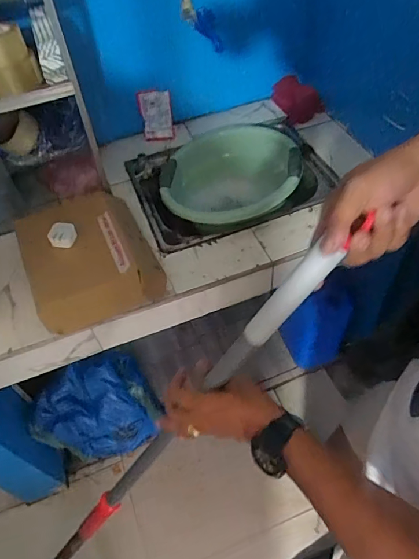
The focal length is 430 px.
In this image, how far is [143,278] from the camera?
83.8 centimetres

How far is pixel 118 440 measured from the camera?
130.1 centimetres

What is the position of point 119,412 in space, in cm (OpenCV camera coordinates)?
(-26.5, 39.0, 125.5)

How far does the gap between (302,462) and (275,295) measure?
18.0 cm

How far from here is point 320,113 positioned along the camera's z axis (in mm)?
1198

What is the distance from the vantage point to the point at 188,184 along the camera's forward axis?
1.120 meters

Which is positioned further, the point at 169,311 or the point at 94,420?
the point at 94,420

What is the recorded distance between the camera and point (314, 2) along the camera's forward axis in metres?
0.997

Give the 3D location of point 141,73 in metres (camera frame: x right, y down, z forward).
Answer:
(-0.177, -0.536, 1.113)

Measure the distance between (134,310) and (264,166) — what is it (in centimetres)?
57.5

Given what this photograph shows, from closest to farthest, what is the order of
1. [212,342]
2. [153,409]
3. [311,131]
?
[311,131]
[153,409]
[212,342]

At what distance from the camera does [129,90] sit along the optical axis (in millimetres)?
1122

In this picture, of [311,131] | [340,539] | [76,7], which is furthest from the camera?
[311,131]

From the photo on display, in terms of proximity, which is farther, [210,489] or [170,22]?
[210,489]

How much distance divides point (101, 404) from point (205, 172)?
71.5 centimetres

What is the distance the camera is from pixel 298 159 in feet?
3.357

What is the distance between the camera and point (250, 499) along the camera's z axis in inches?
56.02

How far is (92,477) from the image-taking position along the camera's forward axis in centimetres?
146.3

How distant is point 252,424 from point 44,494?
1184mm

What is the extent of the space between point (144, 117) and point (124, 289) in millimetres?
600

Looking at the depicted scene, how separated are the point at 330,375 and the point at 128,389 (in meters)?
0.762

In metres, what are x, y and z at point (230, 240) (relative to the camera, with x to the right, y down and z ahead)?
(0.046, -0.088, 0.966)

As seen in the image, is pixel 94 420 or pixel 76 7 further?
pixel 94 420
